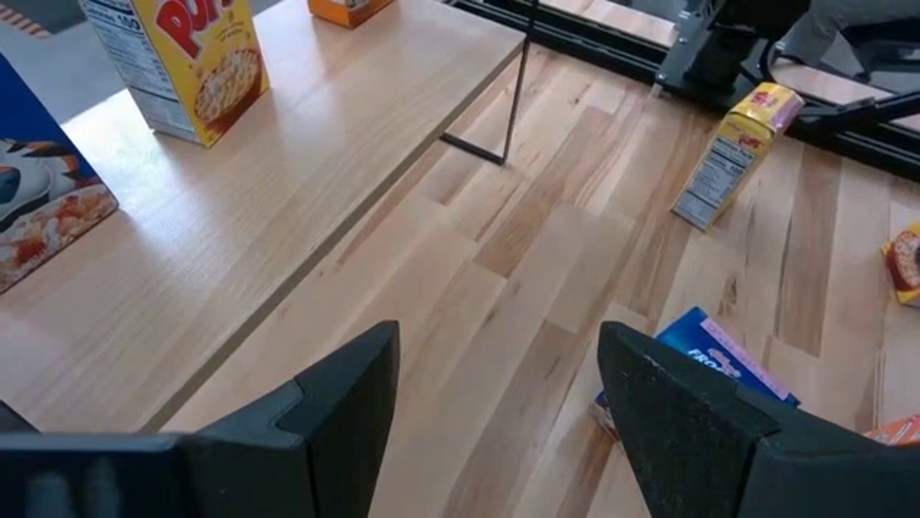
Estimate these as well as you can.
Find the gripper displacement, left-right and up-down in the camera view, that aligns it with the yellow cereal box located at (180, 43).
Left 15.9 centimetres and up 8.1 centimetres

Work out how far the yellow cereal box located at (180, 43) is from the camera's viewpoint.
About 24.2 centimetres

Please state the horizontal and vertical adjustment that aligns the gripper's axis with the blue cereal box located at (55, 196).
Left 20.8 centimetres and up 1.0 centimetres

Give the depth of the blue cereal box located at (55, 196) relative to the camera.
About 22.2 centimetres

